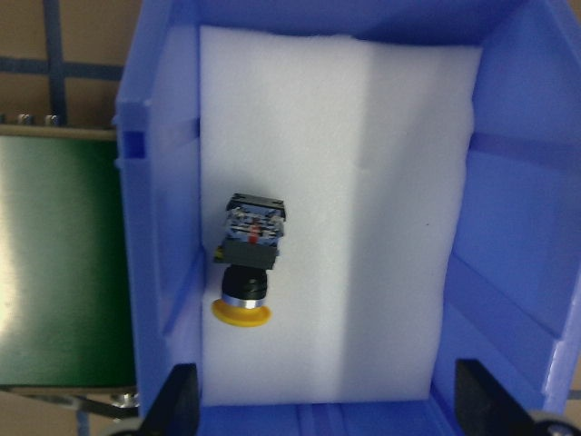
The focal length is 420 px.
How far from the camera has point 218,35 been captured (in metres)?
0.250

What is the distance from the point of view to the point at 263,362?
30.9 cm

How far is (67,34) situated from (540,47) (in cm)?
27.7

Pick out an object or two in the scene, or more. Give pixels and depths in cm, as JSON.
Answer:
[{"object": "yellow button", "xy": [247, 263], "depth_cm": 25.5}]

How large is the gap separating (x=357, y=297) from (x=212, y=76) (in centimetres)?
17.7

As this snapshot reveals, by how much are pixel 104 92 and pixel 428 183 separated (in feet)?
0.734

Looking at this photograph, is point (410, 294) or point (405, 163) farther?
point (410, 294)

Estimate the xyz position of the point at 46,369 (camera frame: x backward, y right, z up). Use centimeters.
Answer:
(-25.1, -14.7, -9.0)

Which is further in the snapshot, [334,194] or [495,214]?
[334,194]

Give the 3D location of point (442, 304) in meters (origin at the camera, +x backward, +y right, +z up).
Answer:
(-0.309, 0.110, -0.063)

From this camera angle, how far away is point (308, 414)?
0.311 m

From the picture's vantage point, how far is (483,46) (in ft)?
0.858

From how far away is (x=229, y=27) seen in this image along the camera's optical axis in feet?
0.819

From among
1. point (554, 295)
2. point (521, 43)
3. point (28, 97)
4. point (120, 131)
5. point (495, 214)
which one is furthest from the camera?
point (28, 97)

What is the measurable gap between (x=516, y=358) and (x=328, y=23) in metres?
0.215

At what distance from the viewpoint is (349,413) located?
0.313 m

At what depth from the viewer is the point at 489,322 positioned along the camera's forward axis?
0.834ft

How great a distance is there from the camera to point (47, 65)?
0.273 m
